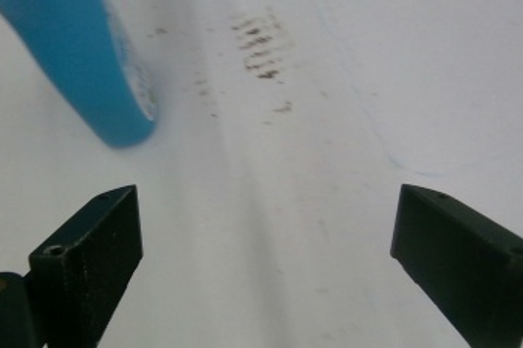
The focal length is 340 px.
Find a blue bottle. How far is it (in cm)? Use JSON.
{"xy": [71, 33], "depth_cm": 15.5}
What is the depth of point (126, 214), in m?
0.089
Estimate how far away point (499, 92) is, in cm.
25.8
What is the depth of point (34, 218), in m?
0.241
